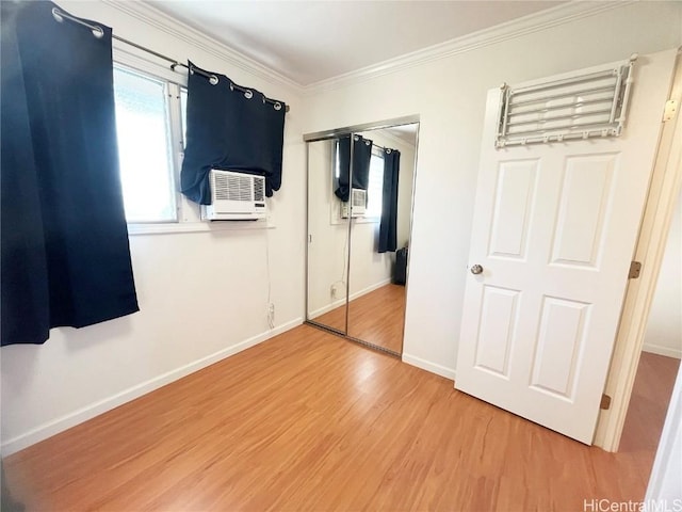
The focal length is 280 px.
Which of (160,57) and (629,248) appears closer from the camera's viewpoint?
(629,248)

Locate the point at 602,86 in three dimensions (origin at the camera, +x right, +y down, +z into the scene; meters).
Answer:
(1.29, -0.83, 1.36)

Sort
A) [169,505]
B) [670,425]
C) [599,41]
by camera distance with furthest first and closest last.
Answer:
1. [599,41]
2. [169,505]
3. [670,425]

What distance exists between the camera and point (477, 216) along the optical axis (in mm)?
1806

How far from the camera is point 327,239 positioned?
2.97 metres

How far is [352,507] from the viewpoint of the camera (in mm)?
1224

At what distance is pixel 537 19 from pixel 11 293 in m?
3.11

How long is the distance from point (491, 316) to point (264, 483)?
5.27ft

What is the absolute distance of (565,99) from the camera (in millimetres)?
1466

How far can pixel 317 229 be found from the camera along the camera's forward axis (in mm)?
2980

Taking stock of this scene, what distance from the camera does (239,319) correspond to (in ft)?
8.02

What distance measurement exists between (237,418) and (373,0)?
8.48ft

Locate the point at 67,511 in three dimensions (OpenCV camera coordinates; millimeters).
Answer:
(-1176, 1098, 1188)

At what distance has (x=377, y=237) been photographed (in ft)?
9.09

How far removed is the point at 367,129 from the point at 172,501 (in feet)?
8.73

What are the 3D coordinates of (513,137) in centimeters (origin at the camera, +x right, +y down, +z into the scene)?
(102, -70, 163)

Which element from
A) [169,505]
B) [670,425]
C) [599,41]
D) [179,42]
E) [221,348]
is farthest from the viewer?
[221,348]

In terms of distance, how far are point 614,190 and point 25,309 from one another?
2.95 meters

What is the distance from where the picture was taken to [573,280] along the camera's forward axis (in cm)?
153

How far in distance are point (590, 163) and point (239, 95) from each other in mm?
2303

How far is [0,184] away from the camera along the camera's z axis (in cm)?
122

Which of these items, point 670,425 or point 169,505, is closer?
point 670,425

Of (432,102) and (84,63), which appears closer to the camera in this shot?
(84,63)
